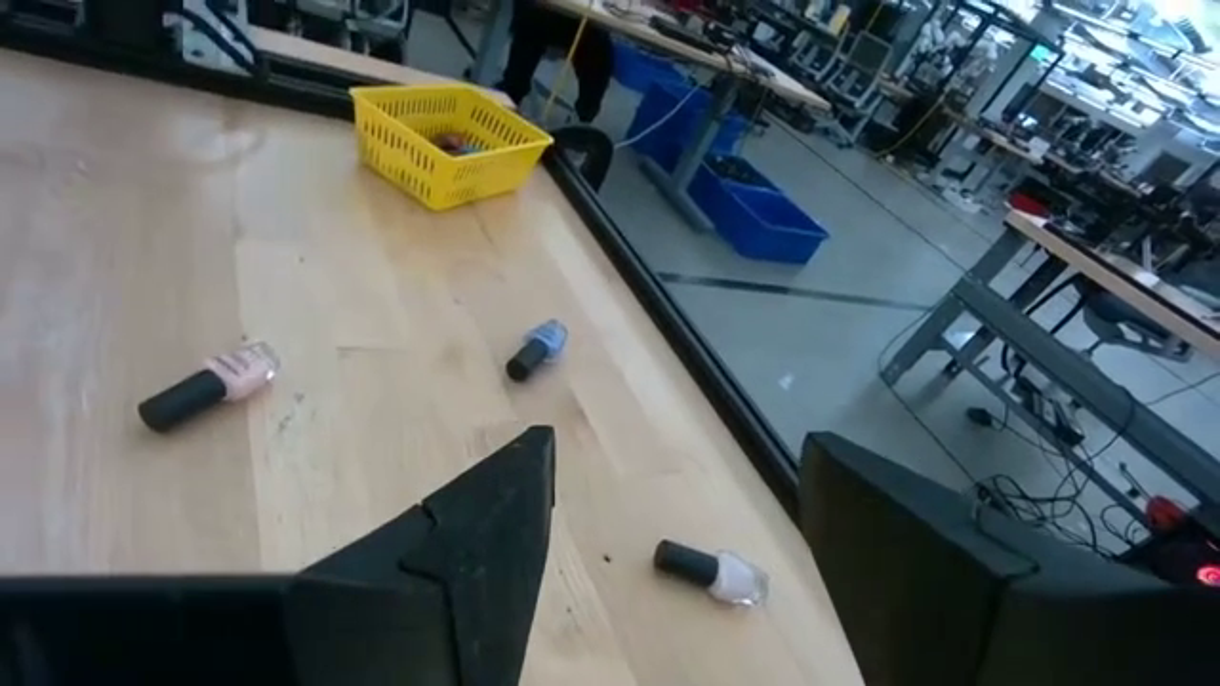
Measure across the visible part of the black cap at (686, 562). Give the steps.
Real span ~ 3.5 cm
Endpoints: (654, 551), (717, 574)
Apparent span = sqrt((717 - 654)**2 + (574 - 551)**2) = 67 px
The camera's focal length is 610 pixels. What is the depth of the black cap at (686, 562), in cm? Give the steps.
Depth = focal length * real span / apparent span = 610 * 3.5 / 67 = 31.9 cm
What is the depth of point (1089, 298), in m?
2.573
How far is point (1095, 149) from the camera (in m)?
4.110
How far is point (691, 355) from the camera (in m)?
0.484
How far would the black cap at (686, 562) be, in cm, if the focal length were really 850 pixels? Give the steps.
Depth = focal length * real span / apparent span = 850 * 3.5 / 67 = 44.4 cm
